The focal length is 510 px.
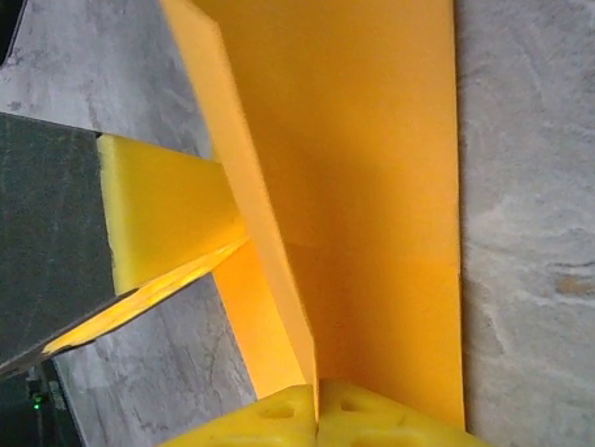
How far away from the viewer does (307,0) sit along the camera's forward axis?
0.290ft

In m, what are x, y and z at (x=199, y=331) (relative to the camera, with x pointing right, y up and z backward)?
(-0.032, -0.035, -0.170)

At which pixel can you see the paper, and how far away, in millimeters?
(362, 136), 86 millimeters

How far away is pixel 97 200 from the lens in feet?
0.360

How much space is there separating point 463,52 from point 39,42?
21.55 inches

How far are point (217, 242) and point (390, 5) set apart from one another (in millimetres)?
64

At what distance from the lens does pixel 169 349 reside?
194 millimetres

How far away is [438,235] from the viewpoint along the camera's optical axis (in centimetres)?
8.0

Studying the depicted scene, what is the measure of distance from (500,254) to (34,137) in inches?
3.85

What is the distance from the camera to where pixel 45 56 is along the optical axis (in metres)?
0.482

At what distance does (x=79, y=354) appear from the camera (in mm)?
347

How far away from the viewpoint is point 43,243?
0.111m

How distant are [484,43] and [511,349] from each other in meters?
0.045

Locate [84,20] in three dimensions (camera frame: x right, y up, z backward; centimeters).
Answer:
(-13.7, 13.1, -32.7)

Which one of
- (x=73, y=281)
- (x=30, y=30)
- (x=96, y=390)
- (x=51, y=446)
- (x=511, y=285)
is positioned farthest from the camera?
(x=30, y=30)

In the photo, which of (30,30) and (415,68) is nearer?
(415,68)

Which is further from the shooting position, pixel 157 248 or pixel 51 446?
pixel 51 446

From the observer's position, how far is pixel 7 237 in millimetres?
112
